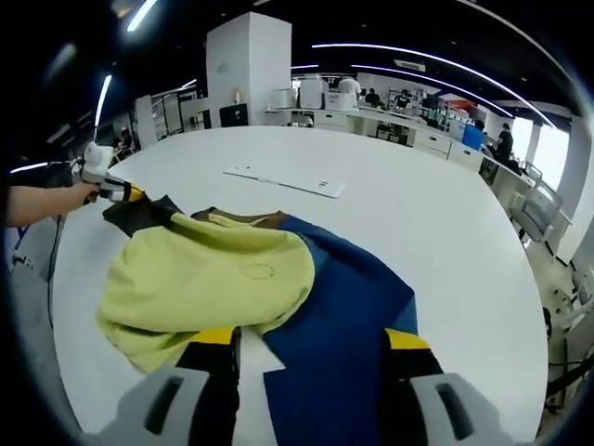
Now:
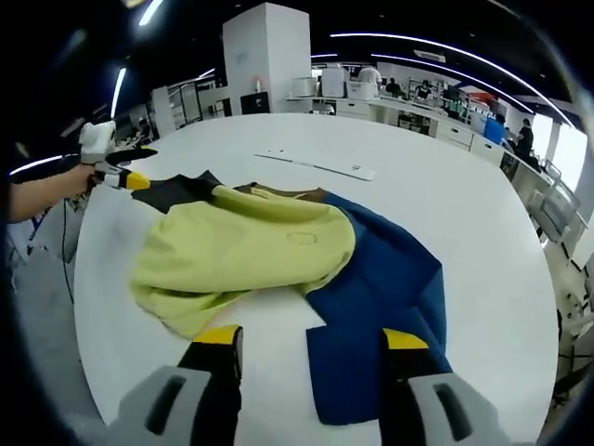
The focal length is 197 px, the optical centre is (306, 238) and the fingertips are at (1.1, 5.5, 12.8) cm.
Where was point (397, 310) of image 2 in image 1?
[366, 345]
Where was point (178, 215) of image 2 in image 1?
[140, 242]
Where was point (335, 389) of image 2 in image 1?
[297, 434]
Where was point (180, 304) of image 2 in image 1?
[141, 341]
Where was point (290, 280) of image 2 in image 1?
[245, 320]
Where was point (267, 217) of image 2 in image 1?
[225, 247]
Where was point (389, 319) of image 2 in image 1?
[358, 354]
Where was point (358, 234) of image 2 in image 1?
[319, 263]
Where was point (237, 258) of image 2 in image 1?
[194, 293]
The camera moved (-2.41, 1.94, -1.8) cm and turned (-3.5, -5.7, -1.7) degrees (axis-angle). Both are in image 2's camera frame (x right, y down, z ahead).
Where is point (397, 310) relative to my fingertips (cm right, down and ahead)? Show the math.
Same point in image 1: (366, 345)
Lens distortion: too large to triangulate
Depth ≈ 15.4 cm
Right of the camera ≈ 8.2 cm
Down from the camera ≈ 6.4 cm
From the fingertips = (right, down, depth) − fingertips = (8.2, 6.4, 15.4) − (1.1, 5.5, 12.8) = (7.1, 0.9, 2.6) cm
Would closing now pinch that exact spot? no
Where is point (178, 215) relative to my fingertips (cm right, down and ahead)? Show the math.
Same point in image 1: (140, 242)
Lens distortion: too large to triangulate
Depth ≈ 25.6 cm
Right of the camera ≈ -19.8 cm
Down from the camera ≈ -3.7 cm
From the fingertips = (right, down, depth) − fingertips = (-19.8, -3.7, 25.6) − (1.1, 5.5, 12.8) = (-20.9, -9.2, 12.8) cm
Would closing now pinch that exact spot? no
